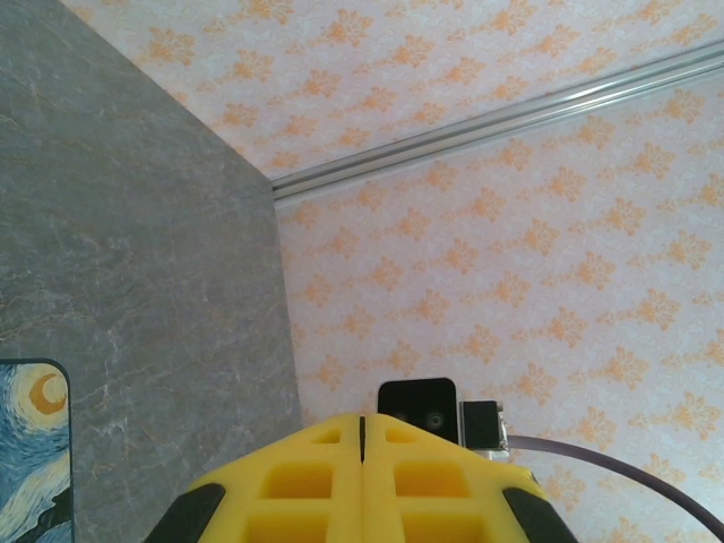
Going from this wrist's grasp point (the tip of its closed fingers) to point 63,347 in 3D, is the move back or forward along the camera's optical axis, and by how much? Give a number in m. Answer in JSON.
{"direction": "forward", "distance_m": 0.224}

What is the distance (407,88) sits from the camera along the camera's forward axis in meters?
0.633

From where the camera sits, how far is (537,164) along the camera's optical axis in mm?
706

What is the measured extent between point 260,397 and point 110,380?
241 mm

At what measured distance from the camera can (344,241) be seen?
0.780 metres

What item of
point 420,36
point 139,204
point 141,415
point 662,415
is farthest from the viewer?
point 662,415

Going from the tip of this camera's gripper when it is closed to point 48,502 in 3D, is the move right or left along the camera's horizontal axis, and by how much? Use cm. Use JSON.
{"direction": "left", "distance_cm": 14.7}

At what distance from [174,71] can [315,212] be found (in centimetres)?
34.2

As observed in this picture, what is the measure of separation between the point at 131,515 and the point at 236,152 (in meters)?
0.508

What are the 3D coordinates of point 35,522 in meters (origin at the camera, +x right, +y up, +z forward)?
(-0.146, -0.114, 0.201)

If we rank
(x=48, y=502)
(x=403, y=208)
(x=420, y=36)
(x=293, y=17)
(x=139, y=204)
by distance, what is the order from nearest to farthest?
(x=48, y=502), (x=139, y=204), (x=293, y=17), (x=420, y=36), (x=403, y=208)

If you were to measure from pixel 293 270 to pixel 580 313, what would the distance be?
47.0cm

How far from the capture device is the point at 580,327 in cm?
64.1

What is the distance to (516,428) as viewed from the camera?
0.636 m

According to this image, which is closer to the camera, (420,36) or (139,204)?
(139,204)

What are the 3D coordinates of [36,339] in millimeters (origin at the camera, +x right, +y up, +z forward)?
(-218, -46, 300)

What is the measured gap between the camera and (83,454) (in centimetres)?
31.3

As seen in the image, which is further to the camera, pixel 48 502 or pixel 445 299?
pixel 445 299

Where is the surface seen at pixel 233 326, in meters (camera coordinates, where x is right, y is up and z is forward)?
(-0.151, -0.066, 0.548)

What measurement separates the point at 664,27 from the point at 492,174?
0.949 ft

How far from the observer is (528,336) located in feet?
2.160

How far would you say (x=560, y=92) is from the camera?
695 millimetres

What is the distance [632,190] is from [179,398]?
0.673 metres

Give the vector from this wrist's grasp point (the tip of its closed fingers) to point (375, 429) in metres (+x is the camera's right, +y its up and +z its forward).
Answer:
(0.002, 0.006, -0.011)

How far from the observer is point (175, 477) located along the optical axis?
39.3 cm

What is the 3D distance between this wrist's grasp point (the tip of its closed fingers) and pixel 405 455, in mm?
23

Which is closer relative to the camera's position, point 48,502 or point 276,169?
point 48,502
